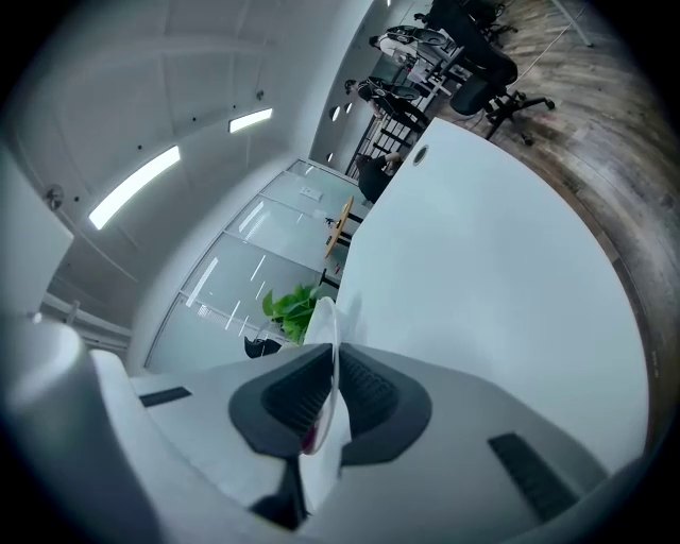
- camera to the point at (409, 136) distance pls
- Roughly 277.6 cm.
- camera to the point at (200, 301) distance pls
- Roughly 175.0 cm.
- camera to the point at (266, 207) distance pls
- Roughly 277.4 cm.
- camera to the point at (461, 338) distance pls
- Roughly 12.4 cm.
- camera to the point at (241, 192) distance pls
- Roughly 272.7 cm.
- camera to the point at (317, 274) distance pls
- Roughly 251.5 cm.
